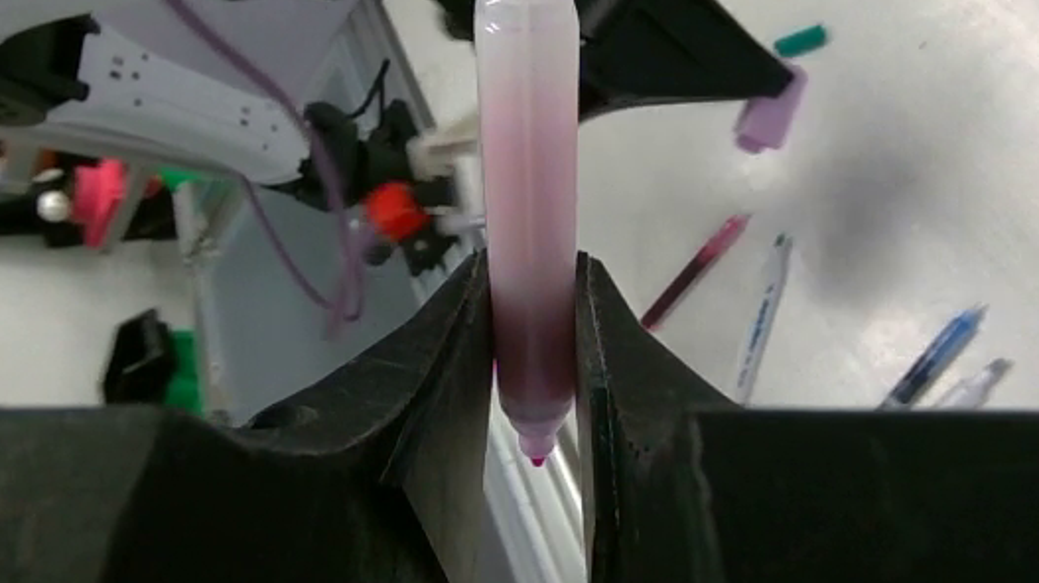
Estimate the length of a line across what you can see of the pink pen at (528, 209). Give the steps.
Real size ≈ 1.4 cm
Edges: (485, 209), (576, 209)
Size in pixels = 576 − 485 = 91 px
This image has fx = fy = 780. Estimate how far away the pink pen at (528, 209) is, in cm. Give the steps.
Depth = focal length × real size / size in pixels = 780 × 1.4 / 91 = 12.0 cm
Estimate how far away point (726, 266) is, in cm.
49.5
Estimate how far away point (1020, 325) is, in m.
0.37
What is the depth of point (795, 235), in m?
0.46
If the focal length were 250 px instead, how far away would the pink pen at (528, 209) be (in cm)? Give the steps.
Depth = focal length × real size / size in pixels = 250 × 1.4 / 91 = 3.8 cm
